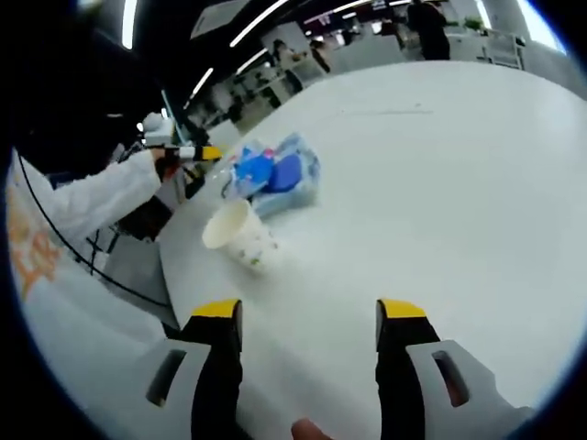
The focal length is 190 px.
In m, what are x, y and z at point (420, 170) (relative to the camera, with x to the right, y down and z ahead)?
(0.150, -0.056, 0.215)

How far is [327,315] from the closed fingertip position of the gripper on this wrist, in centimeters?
5.4

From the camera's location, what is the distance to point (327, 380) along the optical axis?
119 mm

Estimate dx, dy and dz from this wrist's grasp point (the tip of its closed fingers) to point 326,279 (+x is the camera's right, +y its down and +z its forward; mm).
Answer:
(11, 11, 63)

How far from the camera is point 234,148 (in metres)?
0.732

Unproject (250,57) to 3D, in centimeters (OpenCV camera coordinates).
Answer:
(-128.0, -379.5, 343.1)

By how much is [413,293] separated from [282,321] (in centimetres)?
13.1

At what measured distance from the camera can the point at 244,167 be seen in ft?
1.207

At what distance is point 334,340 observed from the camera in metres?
0.144

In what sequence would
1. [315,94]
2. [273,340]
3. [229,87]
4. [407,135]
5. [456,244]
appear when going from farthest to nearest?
[229,87]
[315,94]
[407,135]
[273,340]
[456,244]

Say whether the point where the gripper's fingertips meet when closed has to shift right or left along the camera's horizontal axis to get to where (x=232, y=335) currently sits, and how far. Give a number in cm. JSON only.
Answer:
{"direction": "left", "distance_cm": 4.3}

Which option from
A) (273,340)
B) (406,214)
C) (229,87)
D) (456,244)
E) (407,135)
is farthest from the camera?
(229,87)

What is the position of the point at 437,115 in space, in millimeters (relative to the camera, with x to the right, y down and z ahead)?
(252, -187, 266)

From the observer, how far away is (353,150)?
1.024ft

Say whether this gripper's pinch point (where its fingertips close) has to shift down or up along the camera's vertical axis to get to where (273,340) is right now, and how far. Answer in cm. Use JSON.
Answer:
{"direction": "down", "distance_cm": 7.5}

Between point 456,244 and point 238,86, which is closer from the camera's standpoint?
point 456,244

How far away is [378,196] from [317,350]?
7.21 inches

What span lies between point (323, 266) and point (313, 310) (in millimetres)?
49

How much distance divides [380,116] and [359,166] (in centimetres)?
16.9

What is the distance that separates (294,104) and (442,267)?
0.846 meters

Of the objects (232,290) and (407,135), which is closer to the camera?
(232,290)

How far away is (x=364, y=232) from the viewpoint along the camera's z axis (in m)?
0.204

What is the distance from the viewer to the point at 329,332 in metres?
0.151

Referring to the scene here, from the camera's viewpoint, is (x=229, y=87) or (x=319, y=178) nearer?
(x=319, y=178)

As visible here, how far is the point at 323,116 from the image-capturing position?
0.488 m

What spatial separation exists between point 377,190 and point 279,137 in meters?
0.403

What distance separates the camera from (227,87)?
383.4 centimetres
